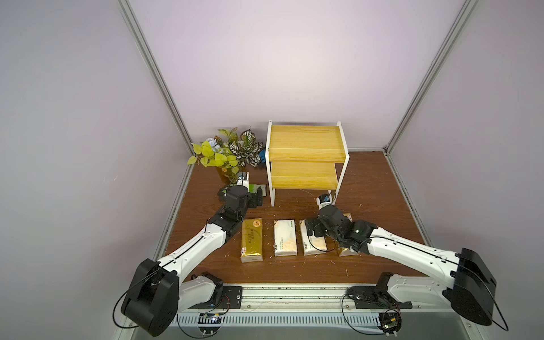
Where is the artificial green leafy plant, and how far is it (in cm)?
(229, 149), 84.9 cm
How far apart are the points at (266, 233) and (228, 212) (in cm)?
32.2
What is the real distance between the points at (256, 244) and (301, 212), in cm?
27.6
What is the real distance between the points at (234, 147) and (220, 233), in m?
0.413
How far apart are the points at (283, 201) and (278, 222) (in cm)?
14.9
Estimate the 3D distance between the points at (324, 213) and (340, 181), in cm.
23.9
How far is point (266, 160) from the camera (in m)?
0.737
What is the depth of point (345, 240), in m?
0.586
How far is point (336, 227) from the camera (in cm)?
59.7
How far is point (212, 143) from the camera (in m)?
0.899
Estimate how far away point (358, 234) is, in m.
0.567
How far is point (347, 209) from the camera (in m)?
0.983
